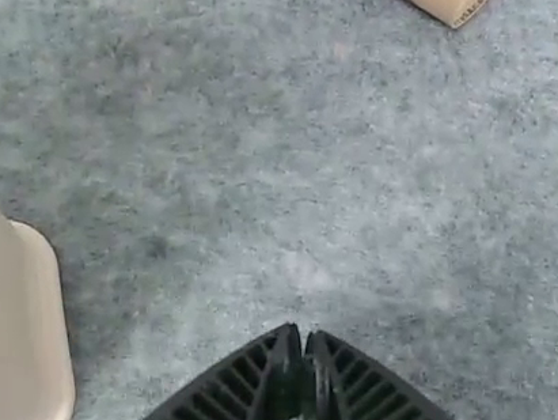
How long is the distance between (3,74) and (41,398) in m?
0.111

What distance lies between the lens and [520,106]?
212 mm

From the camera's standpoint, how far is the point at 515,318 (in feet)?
0.586

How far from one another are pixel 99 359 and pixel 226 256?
0.149 ft

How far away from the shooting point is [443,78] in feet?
0.713

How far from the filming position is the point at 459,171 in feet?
0.658

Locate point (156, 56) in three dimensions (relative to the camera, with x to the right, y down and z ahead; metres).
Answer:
(-0.042, -0.053, 0.221)

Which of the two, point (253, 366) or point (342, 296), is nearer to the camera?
point (253, 366)

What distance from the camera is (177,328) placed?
0.179 m

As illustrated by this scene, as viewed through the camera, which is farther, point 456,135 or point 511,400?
point 456,135

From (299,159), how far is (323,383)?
10.1cm

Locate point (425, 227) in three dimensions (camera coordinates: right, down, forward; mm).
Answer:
(46, 6, 192)

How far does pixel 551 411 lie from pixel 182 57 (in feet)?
0.539

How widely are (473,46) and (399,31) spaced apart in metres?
0.027

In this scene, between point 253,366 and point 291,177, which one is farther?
point 291,177

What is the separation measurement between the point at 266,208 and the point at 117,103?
6.3 centimetres

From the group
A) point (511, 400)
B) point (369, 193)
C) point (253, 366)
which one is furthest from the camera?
point (369, 193)

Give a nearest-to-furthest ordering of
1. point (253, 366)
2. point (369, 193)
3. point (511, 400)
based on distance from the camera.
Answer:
1. point (253, 366)
2. point (511, 400)
3. point (369, 193)

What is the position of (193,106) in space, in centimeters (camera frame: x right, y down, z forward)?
(-2.8, -3.4, 21.2)

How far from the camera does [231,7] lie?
231 mm

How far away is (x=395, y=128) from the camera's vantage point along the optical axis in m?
0.208

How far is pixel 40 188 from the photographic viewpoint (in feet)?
0.653

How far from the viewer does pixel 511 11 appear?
0.760 ft
